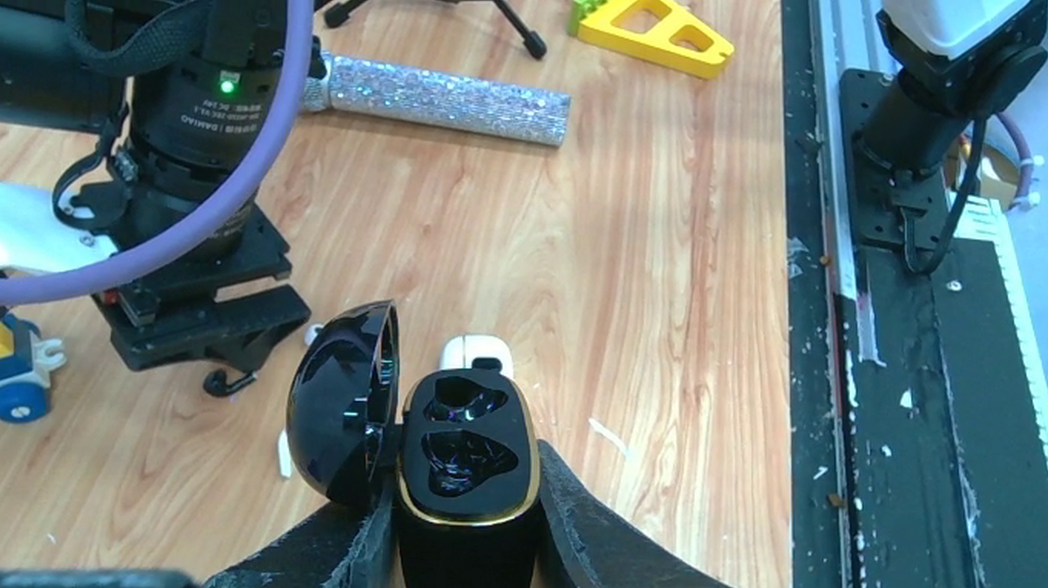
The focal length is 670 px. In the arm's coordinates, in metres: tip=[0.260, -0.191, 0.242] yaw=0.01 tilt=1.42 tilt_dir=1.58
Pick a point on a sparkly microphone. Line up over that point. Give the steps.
Sparkly microphone: pixel (380, 89)
Where the gripper would land: (469, 450)
Offset right in the image ≈ -0.075 m
Offset up in the image ≈ 0.386 m
Image right, in the arm's axes = (cos(yaw), sin(yaw)) = (cos(0.01), sin(0.01)) = (1.000, 0.010)
Image up, in the arm's axes = (-sin(yaw), cos(yaw)) = (-0.010, 1.000)
Move = offset right · image right + offset up · image up = -0.075 · (1.000, 0.010) + 0.386 · (-0.010, 1.000) = (-0.079, 0.385) m
Target = tip + move = (0.260, -0.191) + (-0.079, 0.385) = (0.181, 0.194) m
Distance to move = √((-0.079)² + 0.385²) = 0.393 m
Lined up before the move (within 0.02 m)? 0.393 ≥ 0.02, so no
